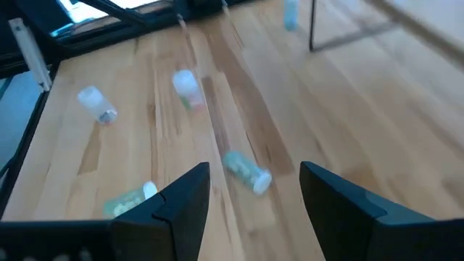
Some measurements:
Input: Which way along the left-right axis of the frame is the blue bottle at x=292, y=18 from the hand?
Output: Right
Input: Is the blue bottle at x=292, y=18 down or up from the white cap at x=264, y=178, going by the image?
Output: Up
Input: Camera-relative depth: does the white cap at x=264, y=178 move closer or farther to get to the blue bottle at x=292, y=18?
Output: Farther
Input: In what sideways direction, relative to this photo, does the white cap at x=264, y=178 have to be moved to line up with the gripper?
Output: Left
